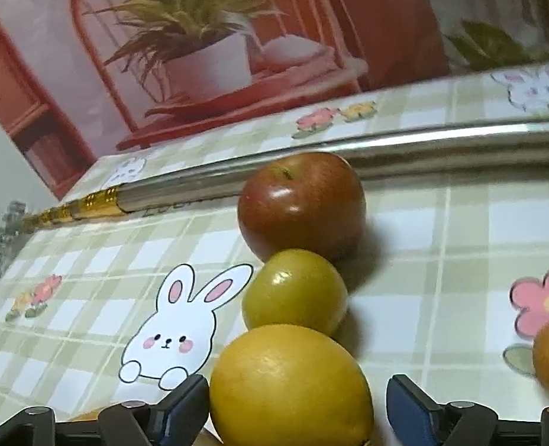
distance from camera to the yellow lemon at (290, 400)?
Answer:
~113 mm
Tell me if the surface at (190, 35) is nearer to the camera than 300 mm.
Answer:
no
How far does the camera sit from the surface at (183, 174)?
Answer:
~359 mm
What depth does the camera see the surface at (275, 107) at?
Answer:
~667 mm
Nearer to camera: the surface at (441, 372), or the surface at (72, 185)?
Answer:
the surface at (441, 372)
Camera distance of the surface at (27, 374)?
Answer:
~298 mm
What depth does the camera see the surface at (338, 106) at?
Answer:
~409 mm
